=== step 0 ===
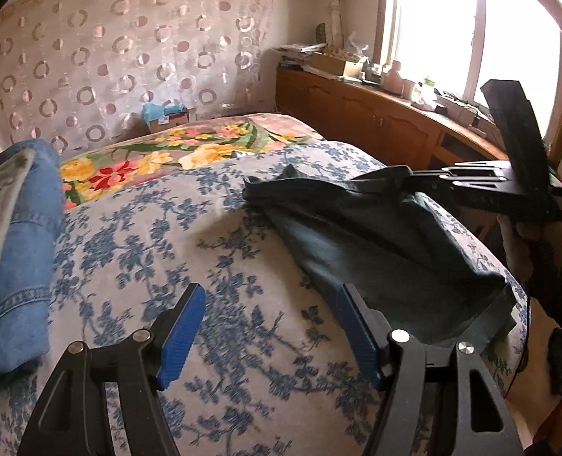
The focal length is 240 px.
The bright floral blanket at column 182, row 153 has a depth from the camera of 93.1 cm.
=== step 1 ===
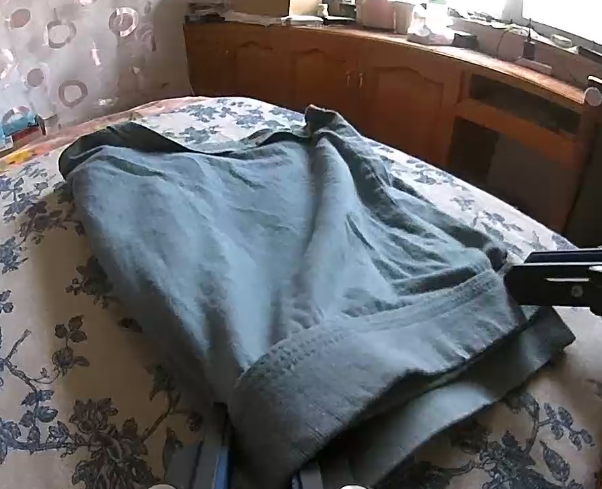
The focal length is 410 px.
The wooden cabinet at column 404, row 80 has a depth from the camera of 131.6 cm.
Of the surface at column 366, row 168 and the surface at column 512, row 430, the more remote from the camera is the surface at column 366, row 168.
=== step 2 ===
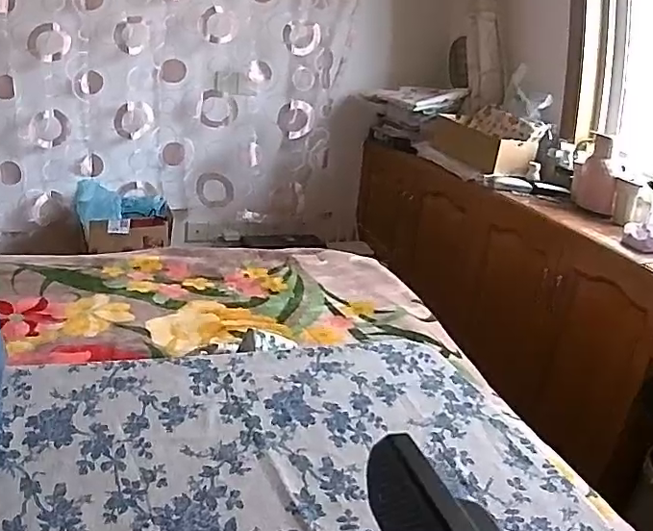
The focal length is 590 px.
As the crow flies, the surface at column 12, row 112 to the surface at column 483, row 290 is 175.6 cm.
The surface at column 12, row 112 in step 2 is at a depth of 187.2 cm.
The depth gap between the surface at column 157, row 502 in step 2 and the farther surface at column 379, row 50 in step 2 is 201.5 cm.
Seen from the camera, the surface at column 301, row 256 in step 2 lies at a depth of 174.9 cm.
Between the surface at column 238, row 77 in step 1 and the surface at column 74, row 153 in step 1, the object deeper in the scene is the surface at column 238, row 77 in step 1.
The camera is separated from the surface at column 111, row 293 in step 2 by 131.8 cm.
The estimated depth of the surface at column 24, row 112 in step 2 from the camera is 189.5 cm.
